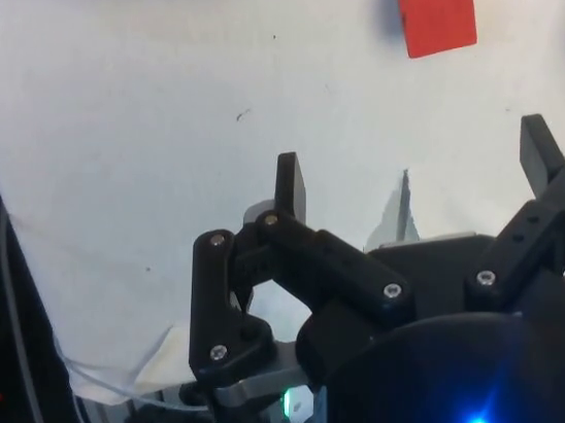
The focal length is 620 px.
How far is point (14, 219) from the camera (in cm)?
61.4
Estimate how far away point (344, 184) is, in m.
0.58
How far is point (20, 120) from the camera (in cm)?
54.2
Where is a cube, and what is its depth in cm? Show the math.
Position in the image: (436, 19)
Edge pixels: (402, 20), (474, 11)
Span in pixels = sqrt((474 - 402)^2 + (20 - 11)^2) = 73 px
Actual span ≈ 4.9 cm
Distance from the camera = focal length * actual span / span in pixels = 620 * 4.9 / 73 = 41.6 cm
